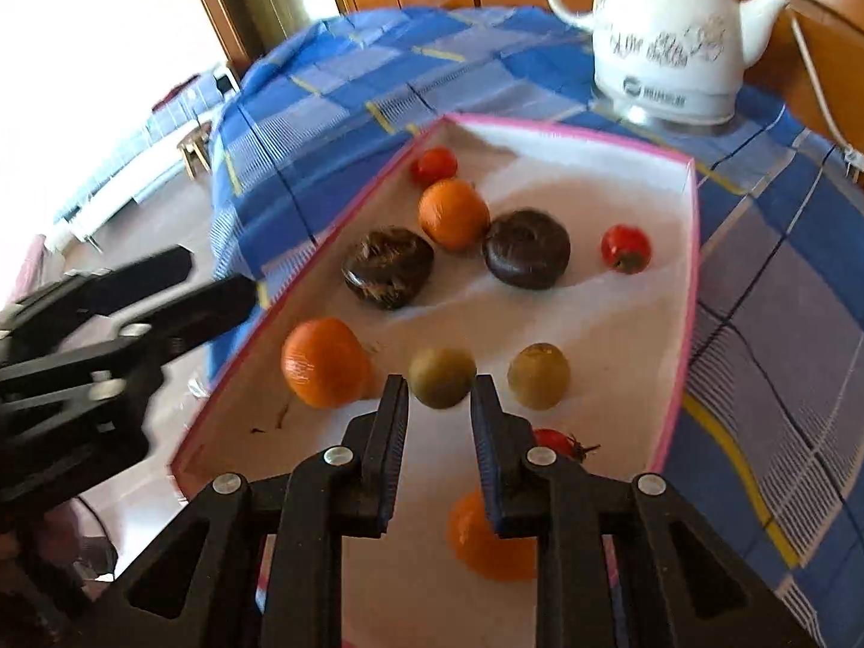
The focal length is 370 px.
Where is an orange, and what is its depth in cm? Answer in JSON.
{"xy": [326, 362], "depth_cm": 14.4}
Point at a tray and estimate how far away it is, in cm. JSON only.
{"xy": [694, 229], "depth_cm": 15.4}
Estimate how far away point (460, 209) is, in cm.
18.7
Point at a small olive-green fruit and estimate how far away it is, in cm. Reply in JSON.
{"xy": [442, 375], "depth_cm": 11.4}
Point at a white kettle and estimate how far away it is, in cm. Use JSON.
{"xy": [664, 31], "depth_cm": 18.8}
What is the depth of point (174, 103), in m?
1.427
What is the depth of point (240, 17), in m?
2.693
